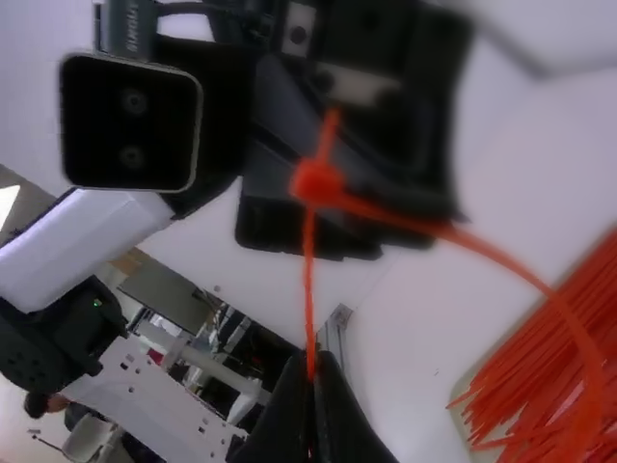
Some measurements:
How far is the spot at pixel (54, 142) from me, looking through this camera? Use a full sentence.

In this image, the depth of the spot at pixel (54, 142) is roughly 32.1in.

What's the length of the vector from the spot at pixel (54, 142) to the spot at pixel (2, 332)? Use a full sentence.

The spot at pixel (54, 142) and the spot at pixel (2, 332) are 25.7in apart.

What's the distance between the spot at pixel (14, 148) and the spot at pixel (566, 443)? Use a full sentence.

The estimated distance from the spot at pixel (566, 443) to the spot at pixel (14, 148) is 42.0in.

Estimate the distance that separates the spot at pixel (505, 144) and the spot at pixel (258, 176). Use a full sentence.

The distance of the spot at pixel (505, 144) from the spot at pixel (258, 176) is about 28.2in.

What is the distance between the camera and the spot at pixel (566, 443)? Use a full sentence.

The camera sees the spot at pixel (566, 443) at a depth of 12.0in.

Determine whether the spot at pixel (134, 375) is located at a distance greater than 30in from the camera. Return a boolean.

false

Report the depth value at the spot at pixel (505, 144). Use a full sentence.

The range from the camera to the spot at pixel (505, 144) is 28.0in.

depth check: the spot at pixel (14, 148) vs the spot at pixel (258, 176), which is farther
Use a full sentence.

Of the spot at pixel (14, 148) and the spot at pixel (258, 176), the one sitting further away is the spot at pixel (14, 148).

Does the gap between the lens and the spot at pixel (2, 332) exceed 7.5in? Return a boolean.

true

